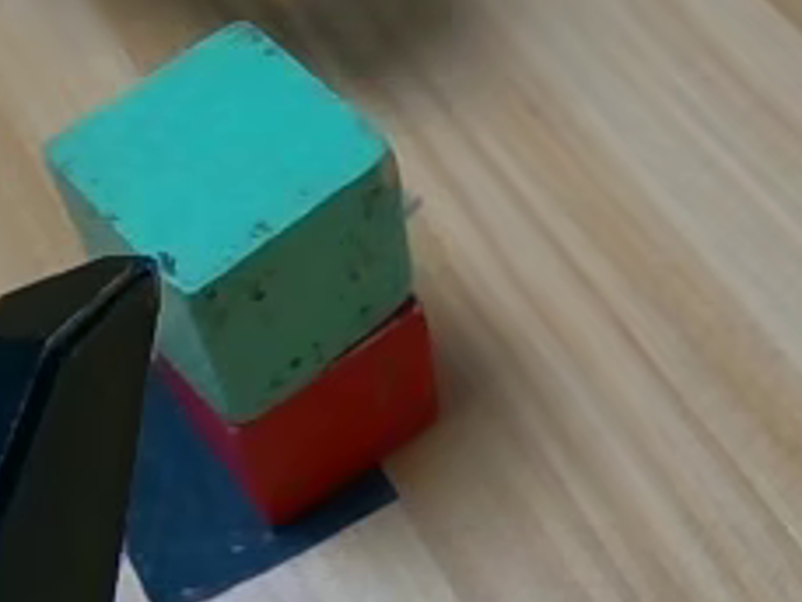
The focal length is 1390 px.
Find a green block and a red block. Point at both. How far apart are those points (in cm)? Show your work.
Green block: pixel (229, 173), depth ≈ 20.8 cm
Red block: pixel (369, 400), depth ≈ 24.8 cm
Difference across the image ≈ 4.3 cm
Depth difference = 24.8 − 20.8 = 4.0 cm
Straight-line distance = √(difference across the image² + depth difference²) = √(4.3² + 4.0²) = 5.9 cm
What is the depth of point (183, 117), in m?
0.216
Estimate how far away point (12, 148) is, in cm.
32.0
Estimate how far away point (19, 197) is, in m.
0.311
